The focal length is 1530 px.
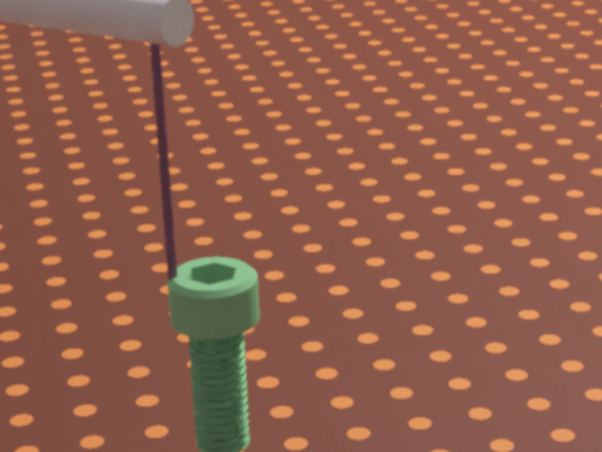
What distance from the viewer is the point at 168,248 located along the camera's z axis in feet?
1.365

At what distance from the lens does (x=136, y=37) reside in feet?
1.282

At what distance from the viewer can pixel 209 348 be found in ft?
1.390

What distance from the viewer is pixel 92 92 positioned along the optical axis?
1304 mm

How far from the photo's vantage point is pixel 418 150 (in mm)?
1152

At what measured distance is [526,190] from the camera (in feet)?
3.519
